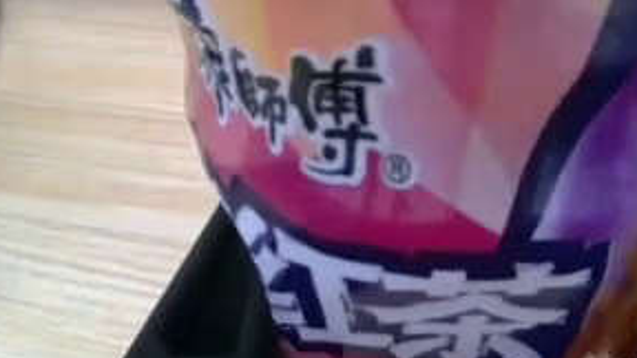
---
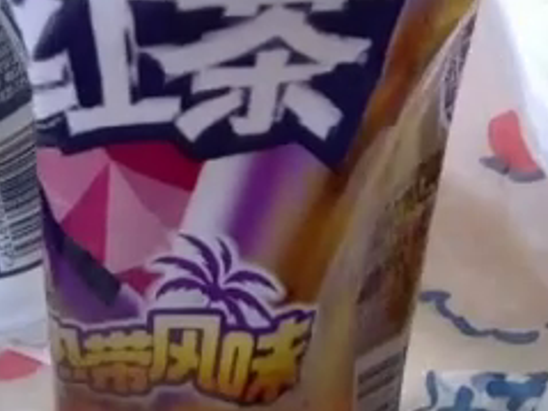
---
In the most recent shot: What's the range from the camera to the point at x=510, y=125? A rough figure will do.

21 cm

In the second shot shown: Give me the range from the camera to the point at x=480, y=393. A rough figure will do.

18 cm

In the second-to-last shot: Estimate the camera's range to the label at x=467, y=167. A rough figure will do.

6 cm

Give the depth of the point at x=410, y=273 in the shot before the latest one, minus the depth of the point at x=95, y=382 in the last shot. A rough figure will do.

-3 cm

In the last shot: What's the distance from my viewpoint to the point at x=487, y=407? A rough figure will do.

18 cm

